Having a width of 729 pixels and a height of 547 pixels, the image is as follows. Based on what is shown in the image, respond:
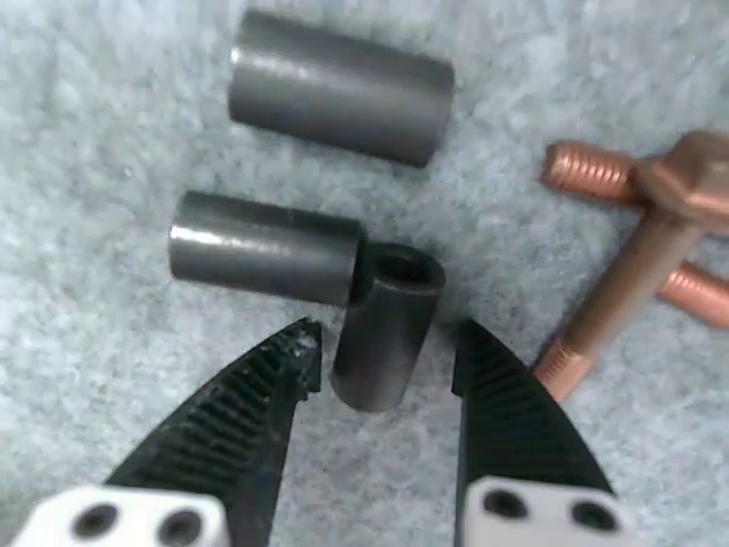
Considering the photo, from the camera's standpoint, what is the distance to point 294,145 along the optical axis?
0.362ft

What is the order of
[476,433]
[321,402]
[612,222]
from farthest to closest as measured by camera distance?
[321,402] > [612,222] > [476,433]

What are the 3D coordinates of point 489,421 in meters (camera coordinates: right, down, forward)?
(0.025, 0.029, 0.098)

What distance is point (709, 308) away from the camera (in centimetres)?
11.9

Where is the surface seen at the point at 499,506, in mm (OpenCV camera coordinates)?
(22, 38, 81)

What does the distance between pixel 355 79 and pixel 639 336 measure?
3.69 inches

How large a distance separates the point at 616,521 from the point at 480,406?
0.03m

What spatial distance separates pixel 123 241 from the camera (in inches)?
4.71

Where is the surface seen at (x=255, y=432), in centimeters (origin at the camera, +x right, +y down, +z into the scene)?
(-1.9, 3.1, 9.5)

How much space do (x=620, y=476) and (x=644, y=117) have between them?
109 millimetres

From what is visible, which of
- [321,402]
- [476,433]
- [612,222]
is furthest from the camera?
[321,402]

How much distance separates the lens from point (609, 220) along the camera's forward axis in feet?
0.39

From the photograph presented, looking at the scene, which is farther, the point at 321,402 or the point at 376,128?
the point at 321,402

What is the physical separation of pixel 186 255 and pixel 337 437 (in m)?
0.07

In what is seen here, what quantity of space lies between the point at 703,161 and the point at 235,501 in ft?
0.34

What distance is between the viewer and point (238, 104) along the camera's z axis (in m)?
0.10

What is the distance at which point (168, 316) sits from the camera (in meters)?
0.13

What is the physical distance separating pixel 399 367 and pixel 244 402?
0.116 ft

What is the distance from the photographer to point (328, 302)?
0.11 metres

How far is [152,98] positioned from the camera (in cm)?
10.5

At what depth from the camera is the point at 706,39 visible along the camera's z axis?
98 millimetres

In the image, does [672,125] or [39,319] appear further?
[39,319]

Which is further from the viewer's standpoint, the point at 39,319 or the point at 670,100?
the point at 39,319
